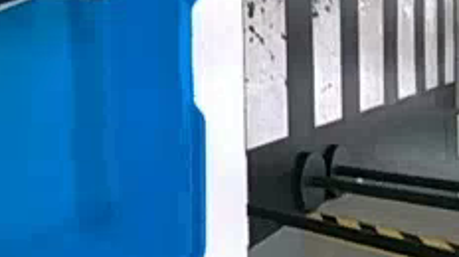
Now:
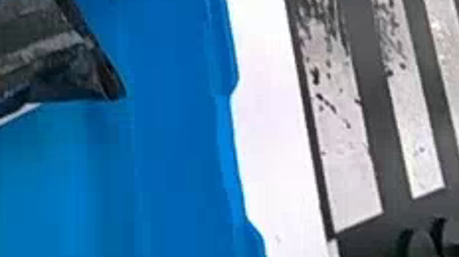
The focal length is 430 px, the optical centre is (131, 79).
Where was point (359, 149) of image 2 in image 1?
[277, 79]
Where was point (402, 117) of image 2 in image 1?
[319, 55]
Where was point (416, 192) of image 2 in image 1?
[318, 121]
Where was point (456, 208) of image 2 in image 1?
[347, 137]
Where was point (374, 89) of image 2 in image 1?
[300, 28]
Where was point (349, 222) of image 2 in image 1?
[259, 142]
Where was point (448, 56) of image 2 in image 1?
[367, 4]
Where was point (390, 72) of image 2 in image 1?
[316, 13]
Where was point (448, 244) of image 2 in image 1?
[335, 165]
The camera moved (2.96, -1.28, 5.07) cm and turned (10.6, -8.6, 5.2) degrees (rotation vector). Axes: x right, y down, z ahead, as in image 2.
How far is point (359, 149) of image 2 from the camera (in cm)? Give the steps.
Same point in image 1: (277, 79)
Lens distortion: small
Without the rotation = (277, 79) rotated by (-10.6, 8.6, -5.2) degrees = (360, 145)
Parallax in y = 145 - 149 = -4 px, too small to triangulate
Depth by eye: about 188.8 cm
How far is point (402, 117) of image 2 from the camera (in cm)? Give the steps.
Same point in image 1: (319, 55)
Lens distortion: small
Without the rotation = (319, 55) rotated by (-10.6, 8.6, -5.2) degrees = (403, 115)
Parallax in y = 115 - 117 = -2 px, too small to triangulate
Depth by eye: about 220.0 cm
